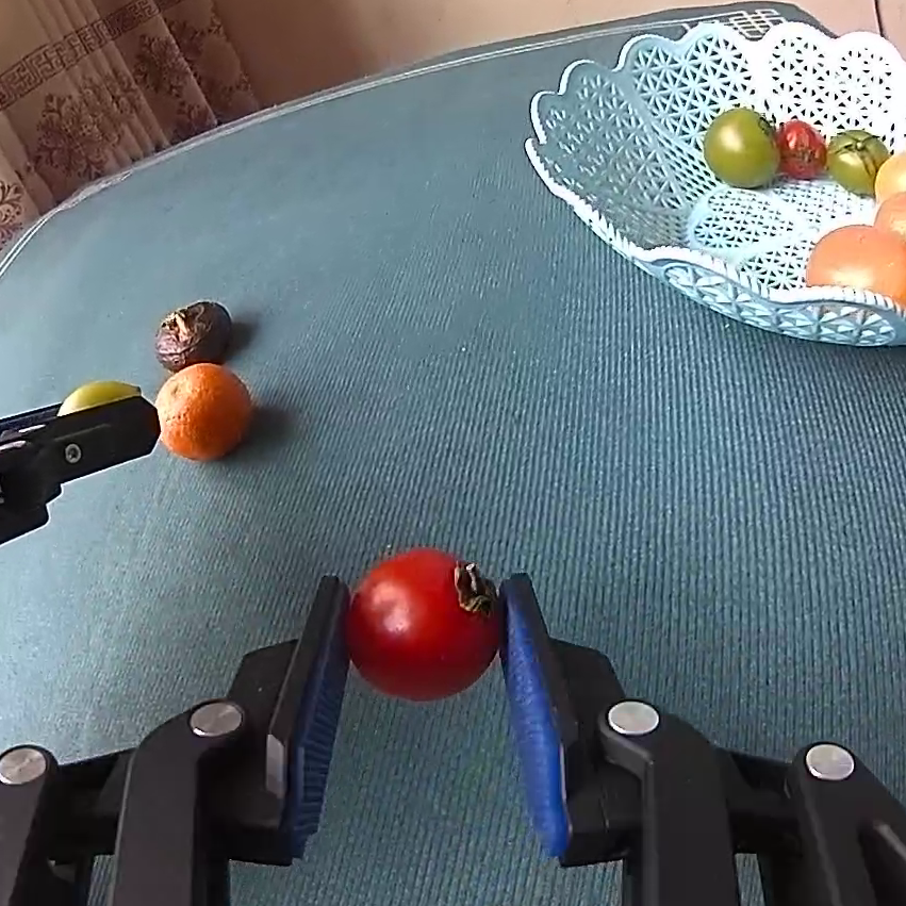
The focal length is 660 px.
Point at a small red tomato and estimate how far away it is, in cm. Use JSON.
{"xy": [421, 616], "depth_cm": 10.7}
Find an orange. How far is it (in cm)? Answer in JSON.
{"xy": [202, 405], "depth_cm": 23.2}
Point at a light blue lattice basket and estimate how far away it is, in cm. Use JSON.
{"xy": [616, 145], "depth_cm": 24.9}
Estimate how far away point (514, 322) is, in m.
0.246
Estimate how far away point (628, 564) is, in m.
0.168
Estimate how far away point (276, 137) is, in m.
0.495
